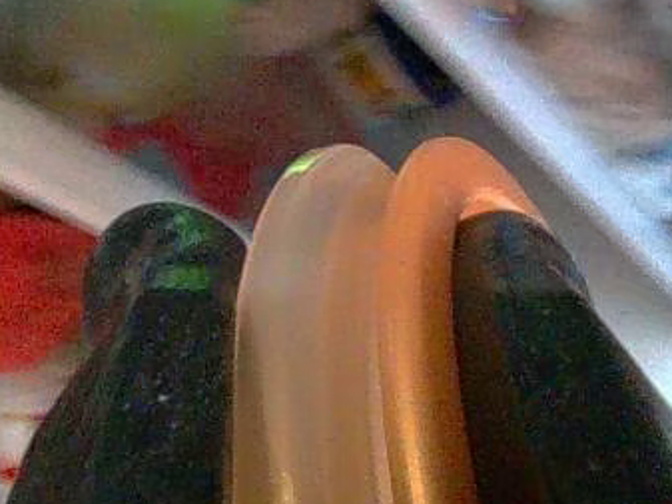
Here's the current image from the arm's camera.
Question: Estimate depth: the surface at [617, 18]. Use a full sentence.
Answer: Seen from the camera, the surface at [617, 18] lies at a depth of 238 millimetres.

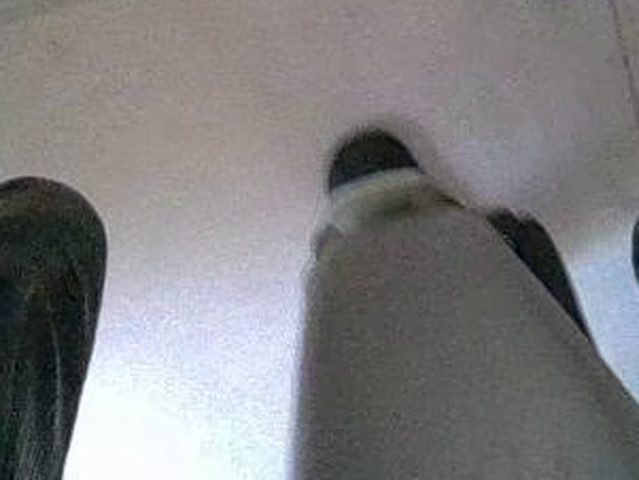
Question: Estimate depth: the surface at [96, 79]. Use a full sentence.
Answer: Seen from the camera, the surface at [96, 79] lies at a depth of 627 millimetres.

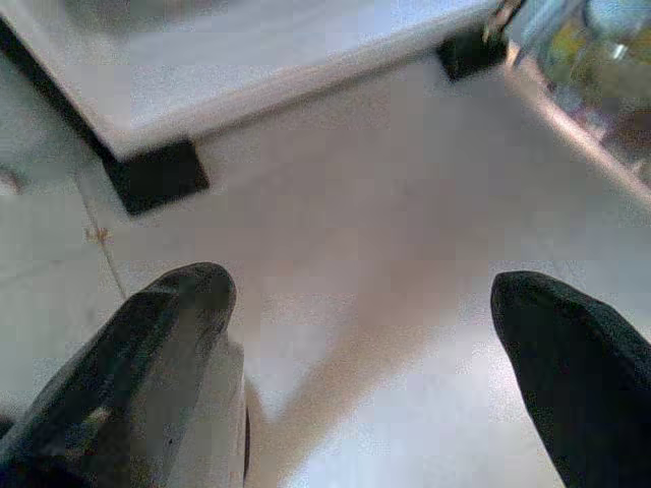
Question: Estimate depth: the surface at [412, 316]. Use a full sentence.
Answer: Seen from the camera, the surface at [412, 316] lies at a depth of 593 millimetres.

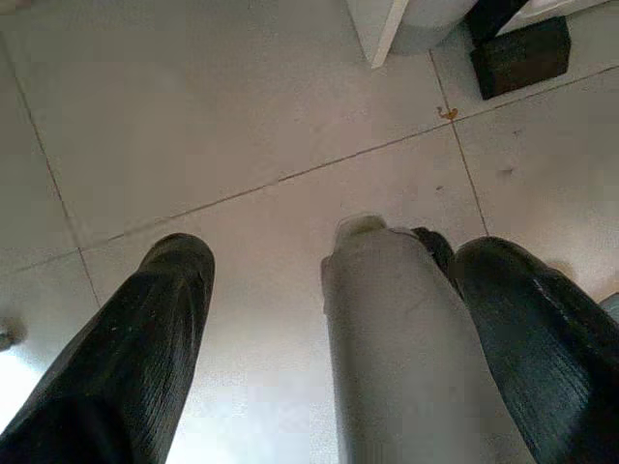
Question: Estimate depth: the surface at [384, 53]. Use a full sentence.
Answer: Seen from the camera, the surface at [384, 53] lies at a depth of 532 millimetres.

